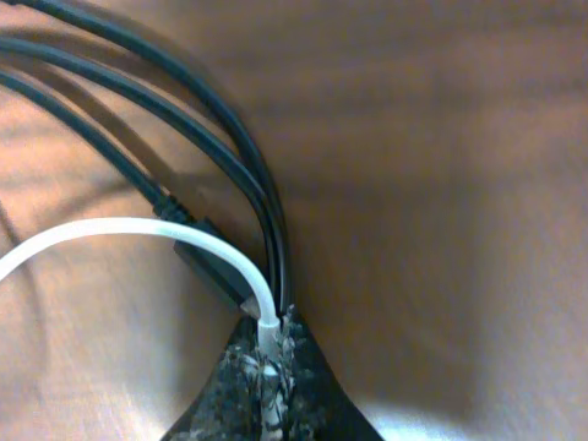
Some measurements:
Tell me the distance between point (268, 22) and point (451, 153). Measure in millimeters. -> Roughly 56mm
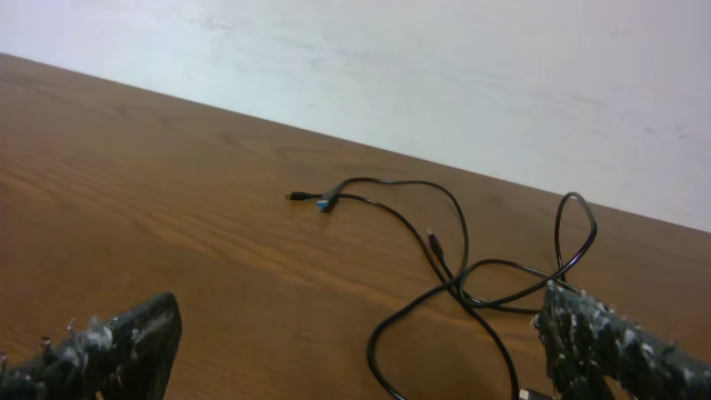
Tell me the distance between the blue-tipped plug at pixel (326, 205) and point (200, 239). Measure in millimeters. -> Roughly 145mm
